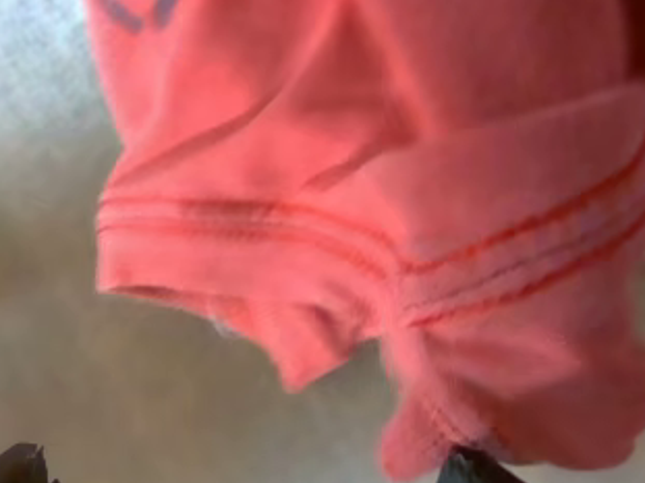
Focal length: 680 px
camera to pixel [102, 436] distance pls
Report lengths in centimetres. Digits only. 22.8
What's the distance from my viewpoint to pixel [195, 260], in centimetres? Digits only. 14.2
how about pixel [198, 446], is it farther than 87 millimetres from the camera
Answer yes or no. Yes.
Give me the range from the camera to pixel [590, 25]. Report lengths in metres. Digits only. 0.113
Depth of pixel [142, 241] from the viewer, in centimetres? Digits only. 14.5
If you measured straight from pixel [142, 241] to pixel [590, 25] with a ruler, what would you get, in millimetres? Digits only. 95
